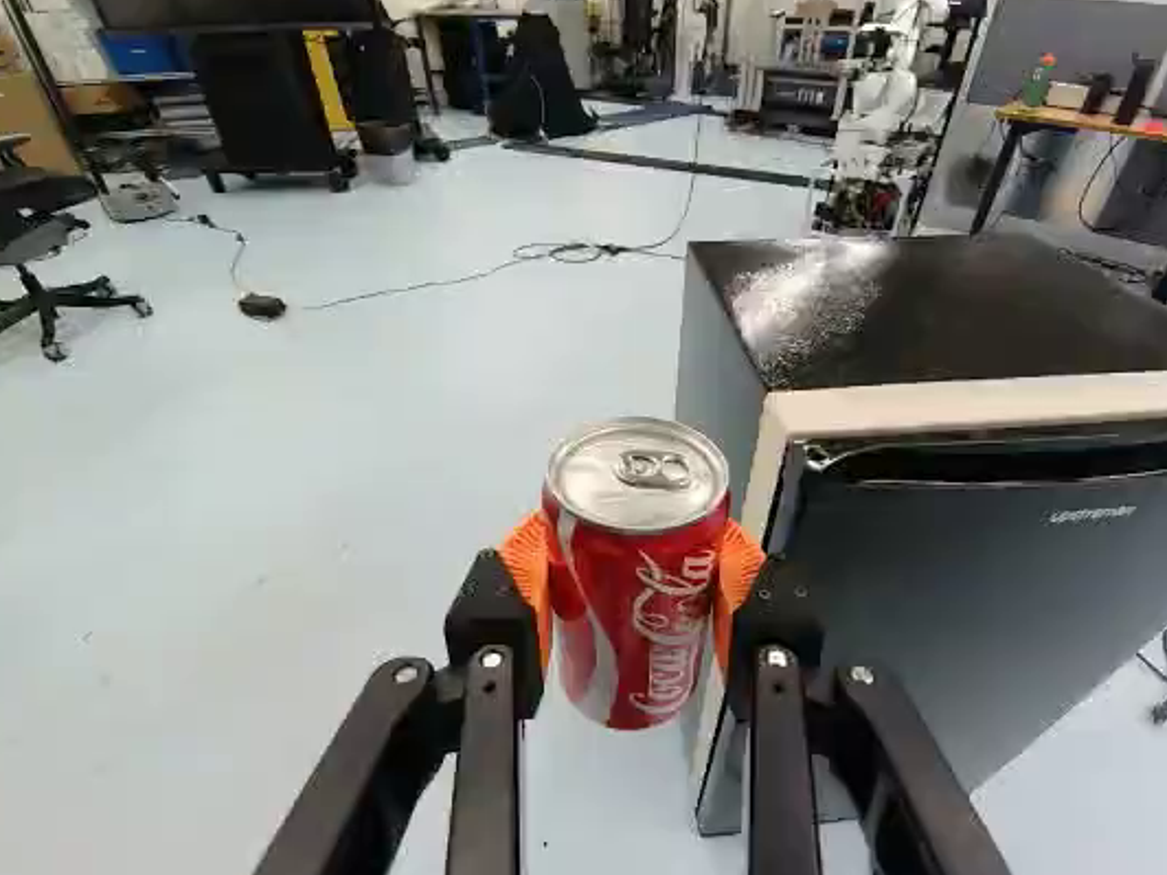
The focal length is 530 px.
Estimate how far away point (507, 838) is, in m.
0.089
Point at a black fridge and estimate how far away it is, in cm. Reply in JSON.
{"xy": [1005, 459], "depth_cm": 37.7}
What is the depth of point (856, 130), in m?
2.712
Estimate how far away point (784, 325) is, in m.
0.501
